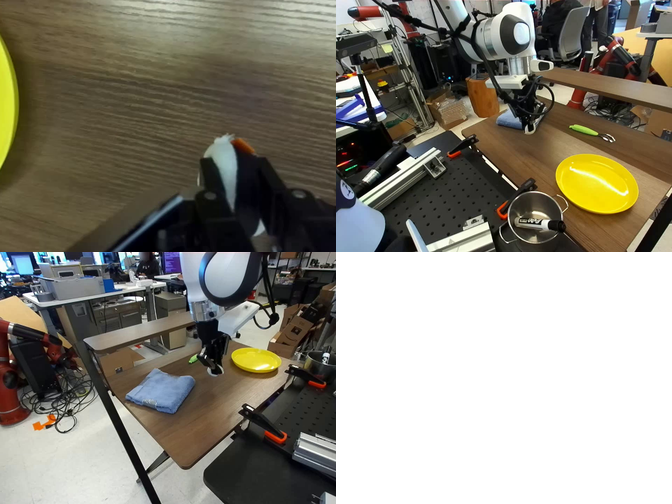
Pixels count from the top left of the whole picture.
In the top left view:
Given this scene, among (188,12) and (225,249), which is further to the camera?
(188,12)

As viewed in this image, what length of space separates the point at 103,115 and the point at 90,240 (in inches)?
5.70

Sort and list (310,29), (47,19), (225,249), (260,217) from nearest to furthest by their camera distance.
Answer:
(225,249), (260,217), (310,29), (47,19)

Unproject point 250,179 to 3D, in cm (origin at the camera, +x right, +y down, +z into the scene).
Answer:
(3.6, 2.4, 14.7)

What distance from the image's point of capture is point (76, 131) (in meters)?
0.245

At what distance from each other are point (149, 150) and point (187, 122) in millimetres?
34

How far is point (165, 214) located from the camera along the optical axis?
112mm

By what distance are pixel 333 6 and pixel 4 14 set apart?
214mm

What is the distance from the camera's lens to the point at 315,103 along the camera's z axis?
21.0cm

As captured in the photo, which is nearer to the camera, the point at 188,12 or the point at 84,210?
the point at 188,12

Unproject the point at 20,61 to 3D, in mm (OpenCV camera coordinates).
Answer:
(-103, -45, 246)

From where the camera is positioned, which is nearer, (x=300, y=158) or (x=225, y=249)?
(x=225, y=249)

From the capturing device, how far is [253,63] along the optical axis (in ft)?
0.703

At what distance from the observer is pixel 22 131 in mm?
253

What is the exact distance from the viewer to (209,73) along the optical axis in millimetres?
221

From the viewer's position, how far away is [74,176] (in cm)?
25.0

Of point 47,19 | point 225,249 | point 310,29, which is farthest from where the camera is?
point 47,19

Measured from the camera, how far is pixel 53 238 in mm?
259

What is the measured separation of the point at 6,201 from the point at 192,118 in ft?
0.515

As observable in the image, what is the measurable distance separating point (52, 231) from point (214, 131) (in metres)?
0.145

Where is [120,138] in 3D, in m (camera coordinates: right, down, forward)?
(-0.033, 0.009, 0.239)

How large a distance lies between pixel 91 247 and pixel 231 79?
0.151 metres

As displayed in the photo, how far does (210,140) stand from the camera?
227mm
